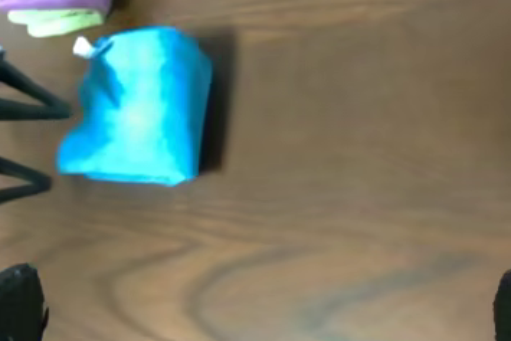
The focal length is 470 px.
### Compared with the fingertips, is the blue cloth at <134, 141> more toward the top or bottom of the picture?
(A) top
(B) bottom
A

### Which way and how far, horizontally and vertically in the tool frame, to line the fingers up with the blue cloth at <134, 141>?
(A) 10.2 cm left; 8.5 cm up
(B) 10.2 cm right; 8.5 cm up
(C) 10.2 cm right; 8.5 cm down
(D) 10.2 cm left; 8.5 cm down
D

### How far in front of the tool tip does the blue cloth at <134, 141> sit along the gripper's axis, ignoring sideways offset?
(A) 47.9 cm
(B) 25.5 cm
B

